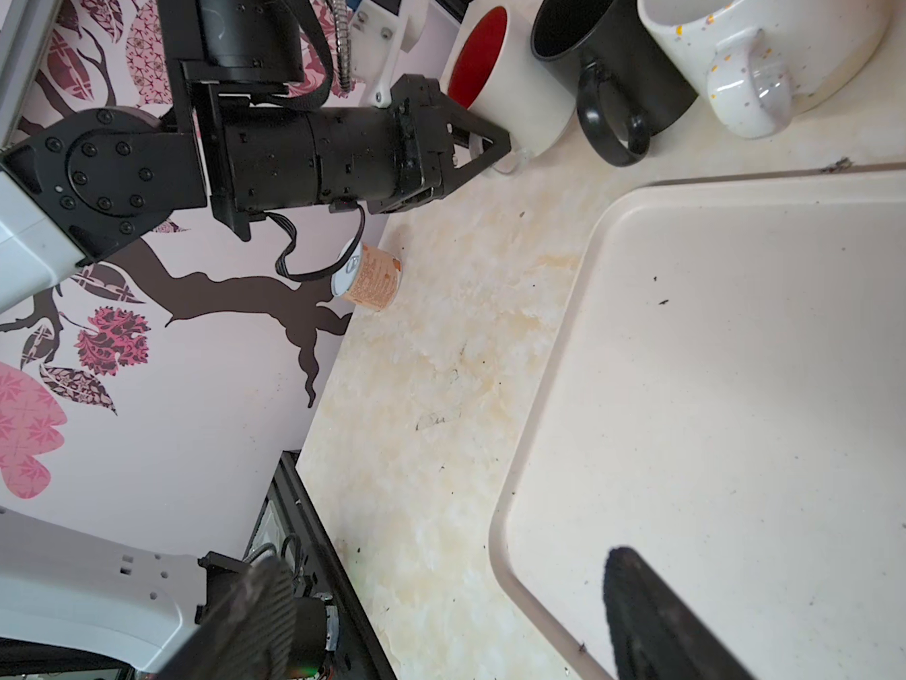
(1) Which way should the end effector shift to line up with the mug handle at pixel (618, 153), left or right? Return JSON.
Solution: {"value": "right"}
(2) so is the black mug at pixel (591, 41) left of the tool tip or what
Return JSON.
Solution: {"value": false}
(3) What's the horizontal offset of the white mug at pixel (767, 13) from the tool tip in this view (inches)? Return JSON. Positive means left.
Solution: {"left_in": -6}
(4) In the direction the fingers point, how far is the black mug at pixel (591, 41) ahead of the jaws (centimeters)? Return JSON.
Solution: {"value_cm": 25}
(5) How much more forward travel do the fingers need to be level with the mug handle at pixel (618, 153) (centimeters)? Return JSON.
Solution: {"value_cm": 25}
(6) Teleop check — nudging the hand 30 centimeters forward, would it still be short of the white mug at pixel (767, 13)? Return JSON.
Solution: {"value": false}
